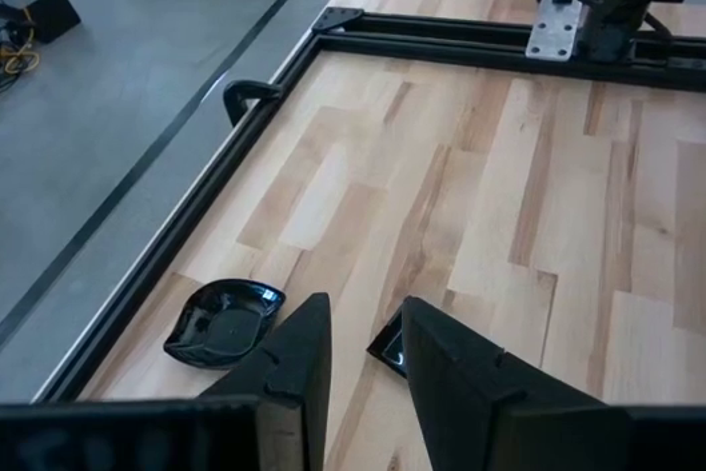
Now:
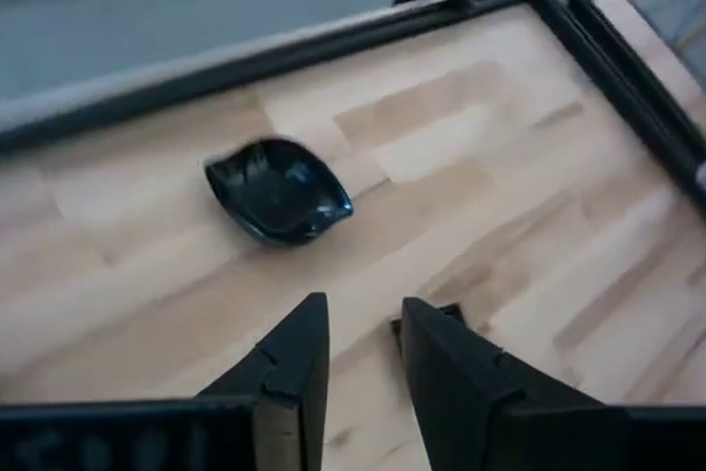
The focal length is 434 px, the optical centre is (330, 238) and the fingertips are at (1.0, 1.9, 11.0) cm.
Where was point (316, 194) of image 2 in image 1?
[248, 306]
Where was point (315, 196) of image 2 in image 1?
[252, 307]
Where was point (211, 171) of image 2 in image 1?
[168, 348]
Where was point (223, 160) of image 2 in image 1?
[171, 334]
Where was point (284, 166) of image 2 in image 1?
[219, 303]
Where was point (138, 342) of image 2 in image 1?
out of view
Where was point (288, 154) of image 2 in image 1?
[211, 294]
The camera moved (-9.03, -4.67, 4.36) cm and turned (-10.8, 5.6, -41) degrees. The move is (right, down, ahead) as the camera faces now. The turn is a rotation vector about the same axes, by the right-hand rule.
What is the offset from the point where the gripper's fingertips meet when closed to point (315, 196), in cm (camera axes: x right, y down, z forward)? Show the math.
Match in image 1: (252, 307)
Lens distortion: small
Without the rotation = (252, 307) rotated by (10.8, -5.6, 41) degrees = (212, 148)
Disparity in x = 212 - 315 = -103 px
Pixels from centre = 212 - 330 = -118 px
Depth = (focal length * move right - pixels from centre * move ahead) / disparity = (434 * (-9.03) - (-118) * 4.36) / (-103) = (-3919.02 - (-514.48)) / (-103) = -3404.54 / (-103) = 33.1 cm
Right of the camera = (x - centre x) * depth / focal length = (315 - 330) * 33.1 / 434 = -1.1 cm
Down from the camera = (y - centre y) * depth / focal length = (196 - 238) * 33.1 / 434 = -3.2 cm
From the fingertips = (right, down, depth) - fingertips = (-1.1, -3.2, 33.1) - (1.0, 1.9, 11.0) = (-2.1, -5.1, 22.1) cm
Between the fingers? no
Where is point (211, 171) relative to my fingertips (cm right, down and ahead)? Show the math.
Match in image 1: (168, 348)
Lens distortion: small
Without the rotation = (168, 348) rotated by (10.8, -5.6, 41) degrees = (116, 121)
Disparity in x = 116 - 211 = -95 px
Pixels from centre = 116 - 330 = -214 px
Depth = (focal length * move right - pixels from centre * move ahead) / disparity = (434 * (-9.03) - (-214) * 4.36) / (-95) = (-3919.02 - (-933.04)) / (-95) = -2985.98 / (-95) = 31.4 cm
Right of the camera = (x - centre x) * depth / focal length = (211 - 330) * 31.4 / 434 = -8.6 cm
Down from the camera = (y - centre y) * depth / focal length = (171 - 238) * 31.4 / 434 = -4.8 cm
From the fingertips = (right, down, depth) - fingertips = (-8.6, -4.8, 31.4) - (1.0, 1.9, 11.0) = (-9.6, -6.7, 20.4) cm
Between the fingers? no
